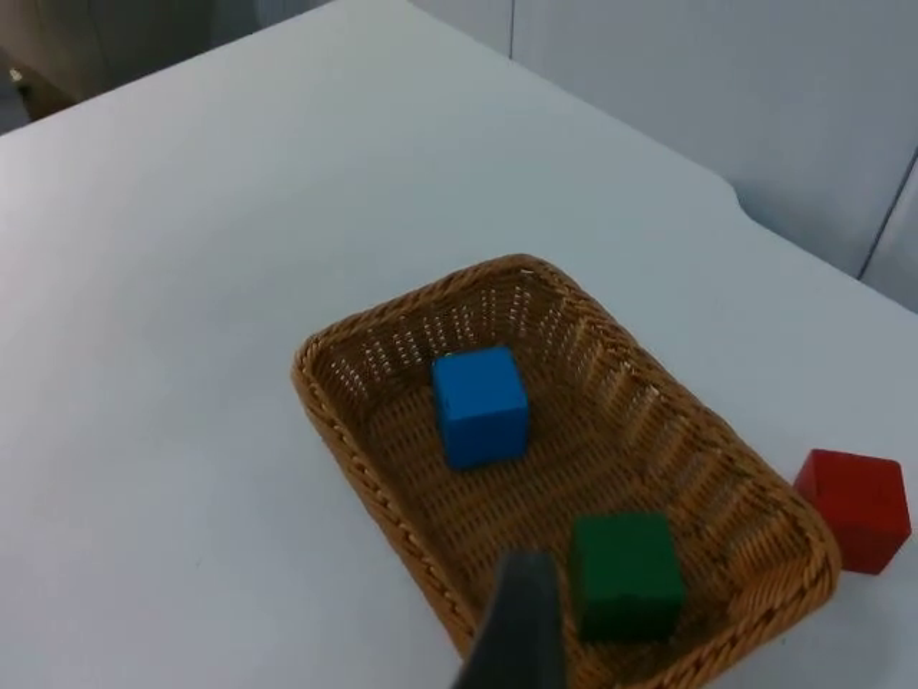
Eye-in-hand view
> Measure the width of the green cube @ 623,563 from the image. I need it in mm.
Around 55 millimeters.
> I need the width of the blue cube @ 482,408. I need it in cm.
Around 5.2 centimeters.
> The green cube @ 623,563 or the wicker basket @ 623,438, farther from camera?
The wicker basket.
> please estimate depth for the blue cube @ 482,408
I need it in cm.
Around 50.8 centimeters.
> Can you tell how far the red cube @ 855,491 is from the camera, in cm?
Around 48.7 centimeters.
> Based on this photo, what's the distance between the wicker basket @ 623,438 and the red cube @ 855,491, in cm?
Around 13.3 centimeters.
